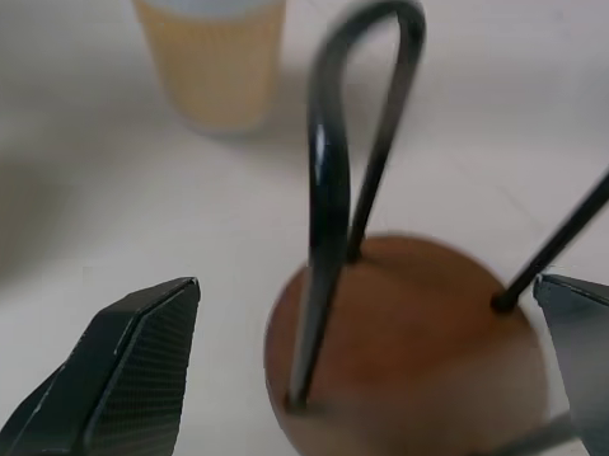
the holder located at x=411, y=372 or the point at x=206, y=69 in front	The holder located at x=411, y=372.
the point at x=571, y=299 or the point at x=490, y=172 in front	The point at x=571, y=299.
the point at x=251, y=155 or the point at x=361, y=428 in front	The point at x=361, y=428.
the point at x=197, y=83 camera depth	0.23 m.
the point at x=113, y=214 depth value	0.23 m.
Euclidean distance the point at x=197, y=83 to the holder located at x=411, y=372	0.16 m.
